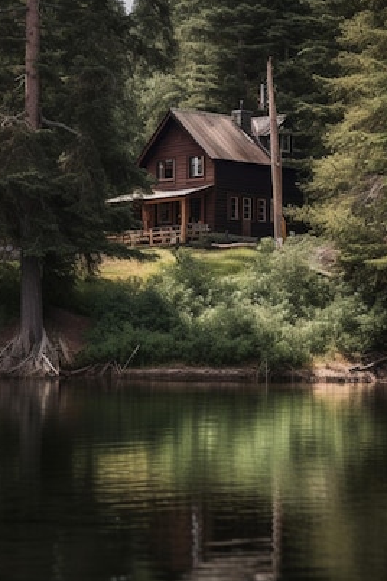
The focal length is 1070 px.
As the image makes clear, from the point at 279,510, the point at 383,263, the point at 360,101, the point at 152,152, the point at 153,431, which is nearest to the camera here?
the point at 279,510

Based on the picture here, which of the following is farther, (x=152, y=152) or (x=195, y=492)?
(x=152, y=152)

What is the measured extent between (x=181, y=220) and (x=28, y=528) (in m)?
54.4

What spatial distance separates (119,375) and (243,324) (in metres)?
5.15

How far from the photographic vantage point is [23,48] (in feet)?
140

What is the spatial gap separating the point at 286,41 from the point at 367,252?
111ft

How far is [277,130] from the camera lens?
63.7 m

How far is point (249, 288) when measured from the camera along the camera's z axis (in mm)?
44862

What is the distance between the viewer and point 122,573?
9.26 meters

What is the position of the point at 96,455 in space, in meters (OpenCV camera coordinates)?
(-1.57, 2.66, 17.31)

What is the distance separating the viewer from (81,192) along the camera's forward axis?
39611 millimetres

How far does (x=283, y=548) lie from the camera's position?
34.2 feet

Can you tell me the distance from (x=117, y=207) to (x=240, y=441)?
2279 centimetres

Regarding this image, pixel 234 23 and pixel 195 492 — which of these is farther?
pixel 234 23

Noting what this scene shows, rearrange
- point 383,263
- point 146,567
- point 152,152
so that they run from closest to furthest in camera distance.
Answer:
point 146,567
point 383,263
point 152,152

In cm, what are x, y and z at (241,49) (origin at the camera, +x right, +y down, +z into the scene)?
(337, -1667, 7350)

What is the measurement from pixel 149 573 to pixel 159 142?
59.7 metres

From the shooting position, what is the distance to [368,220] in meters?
43.9

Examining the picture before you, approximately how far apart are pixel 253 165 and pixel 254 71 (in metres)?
13.3

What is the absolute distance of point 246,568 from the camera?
376 inches

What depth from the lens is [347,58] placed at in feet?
181

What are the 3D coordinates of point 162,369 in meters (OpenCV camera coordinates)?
(-1.16, 2.92, 39.81)

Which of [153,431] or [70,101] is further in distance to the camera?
[70,101]
